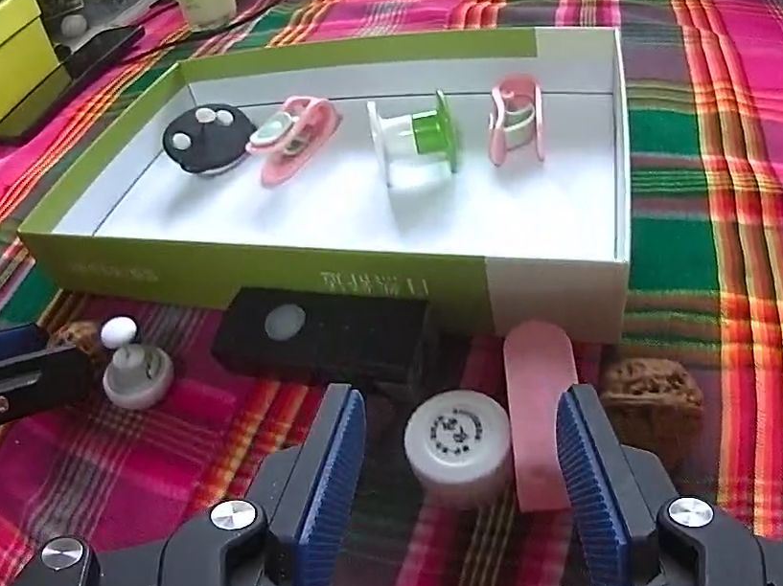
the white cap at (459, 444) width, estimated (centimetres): 2.6
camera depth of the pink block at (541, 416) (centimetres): 13.5
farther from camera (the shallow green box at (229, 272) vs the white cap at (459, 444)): shallow green box
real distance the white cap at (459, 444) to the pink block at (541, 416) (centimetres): 2.1
